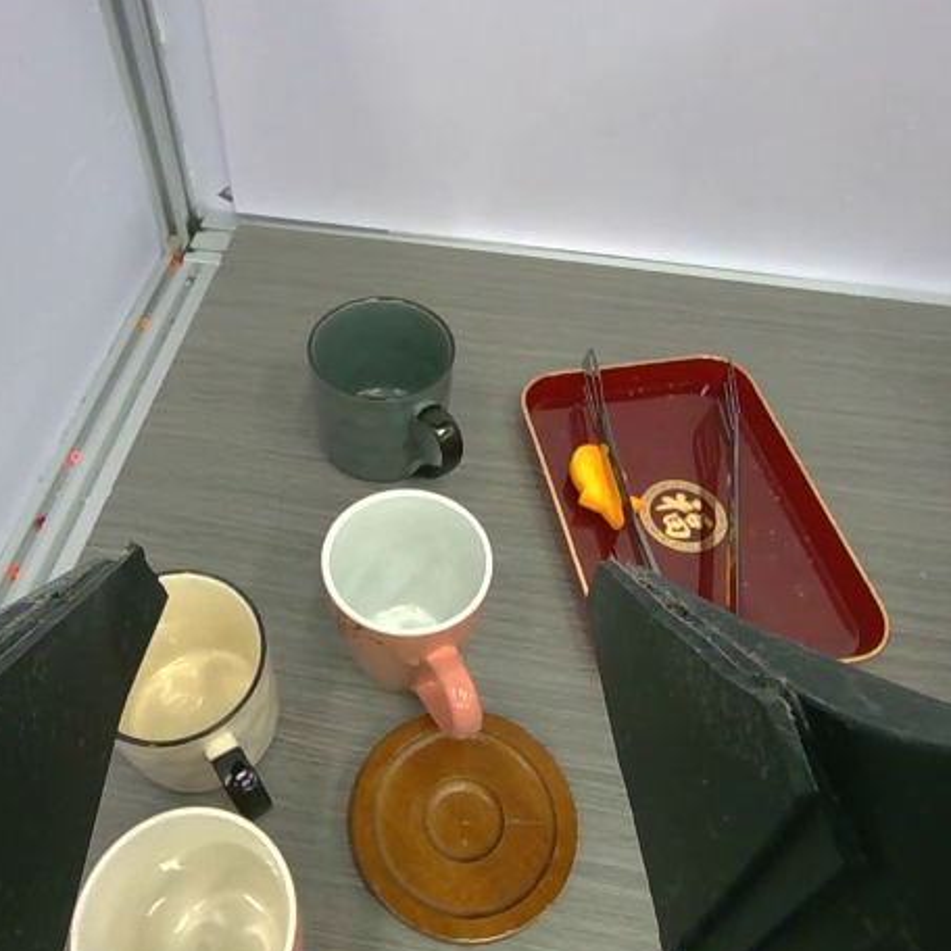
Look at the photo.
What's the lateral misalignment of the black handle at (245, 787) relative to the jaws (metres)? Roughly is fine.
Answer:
Maybe 0.06 metres left.
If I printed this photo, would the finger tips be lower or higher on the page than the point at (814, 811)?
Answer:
The finger tips are higher in the photo.
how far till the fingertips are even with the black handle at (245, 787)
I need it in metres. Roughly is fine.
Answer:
About 0.04 metres, forward only.
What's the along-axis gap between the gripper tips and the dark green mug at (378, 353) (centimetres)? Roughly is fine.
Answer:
Approximately 33 centimetres.
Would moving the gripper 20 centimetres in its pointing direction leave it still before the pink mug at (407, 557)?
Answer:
No.
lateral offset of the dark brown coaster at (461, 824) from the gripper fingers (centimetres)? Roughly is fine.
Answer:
It comes to 4 centimetres right.
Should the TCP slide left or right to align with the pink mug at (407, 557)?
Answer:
Looks like right.
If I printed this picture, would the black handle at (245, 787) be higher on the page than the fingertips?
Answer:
No.
